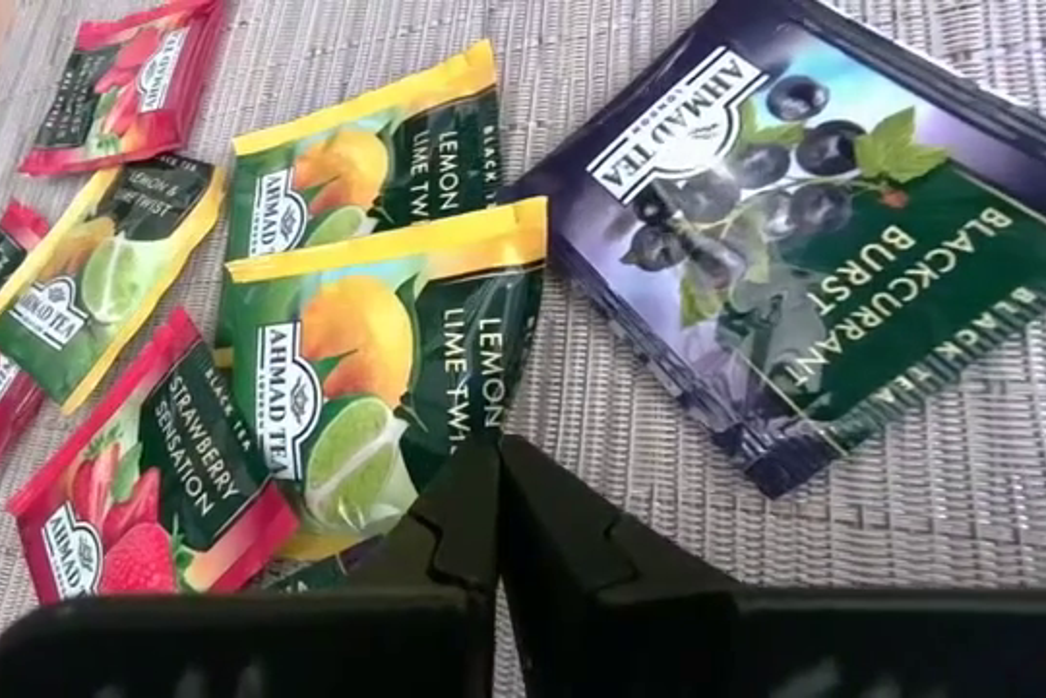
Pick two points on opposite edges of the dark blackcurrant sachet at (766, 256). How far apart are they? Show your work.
Actual span ≈ 6.5 cm
Edges: (646, 363), (967, 80)
Span in pixels = sqrt((967 - 646)^2 + (363 - 80)^2) = 428 px
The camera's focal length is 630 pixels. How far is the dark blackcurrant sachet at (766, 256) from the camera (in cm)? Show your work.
Depth = focal length * actual span / span in pixels = 630 * 6.5 / 428 = 9.6 cm
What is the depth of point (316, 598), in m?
0.04
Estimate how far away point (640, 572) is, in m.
0.06
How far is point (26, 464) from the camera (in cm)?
17.1
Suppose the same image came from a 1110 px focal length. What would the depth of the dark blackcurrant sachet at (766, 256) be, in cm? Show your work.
Depth = focal length * actual span / span in pixels = 1110 * 6.5 / 428 = 16.9 cm
